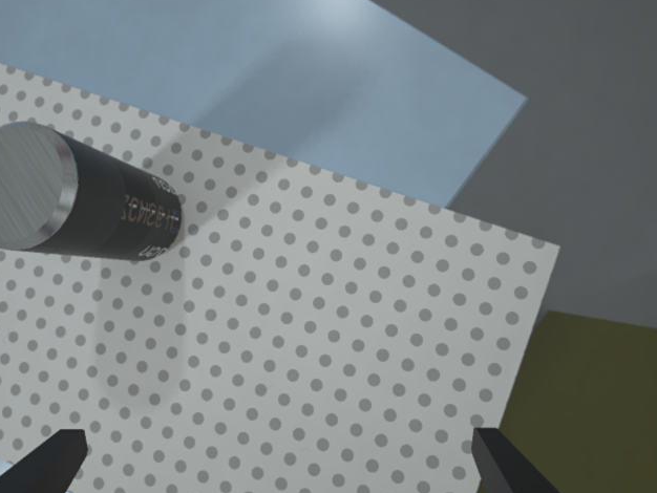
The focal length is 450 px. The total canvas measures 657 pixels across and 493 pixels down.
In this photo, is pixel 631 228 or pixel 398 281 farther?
pixel 631 228

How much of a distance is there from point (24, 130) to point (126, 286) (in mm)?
146

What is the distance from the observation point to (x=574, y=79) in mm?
1103

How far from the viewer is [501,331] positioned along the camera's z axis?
301 millimetres

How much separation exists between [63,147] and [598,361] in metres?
0.776

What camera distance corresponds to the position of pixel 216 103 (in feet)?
1.128

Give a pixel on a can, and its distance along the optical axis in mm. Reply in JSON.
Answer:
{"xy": [77, 198], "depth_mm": 224}

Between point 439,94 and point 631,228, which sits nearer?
point 439,94

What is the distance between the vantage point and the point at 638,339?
653mm

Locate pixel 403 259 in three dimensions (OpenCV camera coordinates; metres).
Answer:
(0.052, 0.009, 0.314)

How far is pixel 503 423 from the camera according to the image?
87.6 centimetres

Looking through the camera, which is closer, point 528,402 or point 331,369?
point 331,369

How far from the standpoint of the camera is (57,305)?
0.348 m

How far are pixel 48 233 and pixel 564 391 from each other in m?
0.783

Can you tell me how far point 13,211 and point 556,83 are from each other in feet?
3.949

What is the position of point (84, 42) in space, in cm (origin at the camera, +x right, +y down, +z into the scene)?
(-19.7, -16.5, 36.4)

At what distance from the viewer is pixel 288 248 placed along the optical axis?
0.326m

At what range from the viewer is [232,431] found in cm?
32.1
